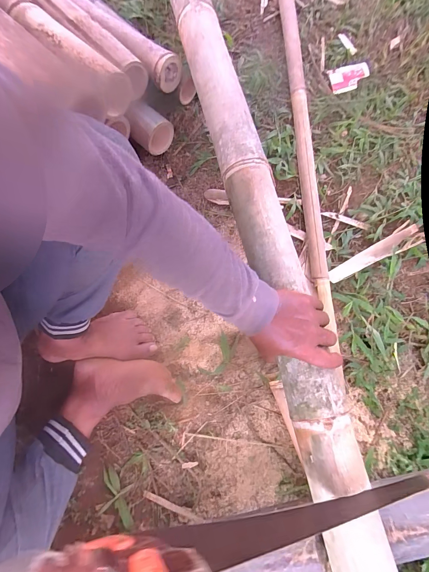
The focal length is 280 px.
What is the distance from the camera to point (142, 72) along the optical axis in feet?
1.823

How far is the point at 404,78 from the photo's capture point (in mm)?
727

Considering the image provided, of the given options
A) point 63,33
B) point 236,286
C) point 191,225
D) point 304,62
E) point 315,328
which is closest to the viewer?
point 191,225

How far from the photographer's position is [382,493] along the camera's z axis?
0.343 meters

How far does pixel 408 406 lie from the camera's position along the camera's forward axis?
588 mm

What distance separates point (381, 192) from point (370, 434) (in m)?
0.544

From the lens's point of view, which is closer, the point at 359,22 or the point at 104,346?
the point at 104,346

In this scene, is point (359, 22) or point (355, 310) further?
point (359, 22)

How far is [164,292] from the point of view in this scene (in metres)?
0.612

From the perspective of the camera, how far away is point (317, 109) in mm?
697

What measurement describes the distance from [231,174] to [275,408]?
1.538 feet

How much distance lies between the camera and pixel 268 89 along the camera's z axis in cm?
71.4

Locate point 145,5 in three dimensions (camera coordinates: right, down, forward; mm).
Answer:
(-189, -763, 750)

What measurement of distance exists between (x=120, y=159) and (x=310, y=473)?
446mm

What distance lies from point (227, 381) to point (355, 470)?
10.67 inches

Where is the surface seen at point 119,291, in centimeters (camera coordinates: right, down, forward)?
(-20.9, 1.2, 60.6)

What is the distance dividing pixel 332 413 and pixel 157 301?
0.395m

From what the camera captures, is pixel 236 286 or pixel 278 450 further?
pixel 278 450

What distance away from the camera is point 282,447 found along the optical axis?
1.834 ft

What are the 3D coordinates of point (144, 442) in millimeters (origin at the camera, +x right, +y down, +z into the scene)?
(-139, 310, 547)

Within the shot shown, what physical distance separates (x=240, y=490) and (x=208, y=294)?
451 mm

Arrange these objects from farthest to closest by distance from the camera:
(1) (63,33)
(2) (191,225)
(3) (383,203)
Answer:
1. (3) (383,203)
2. (1) (63,33)
3. (2) (191,225)

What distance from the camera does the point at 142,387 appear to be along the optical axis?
0.494 m
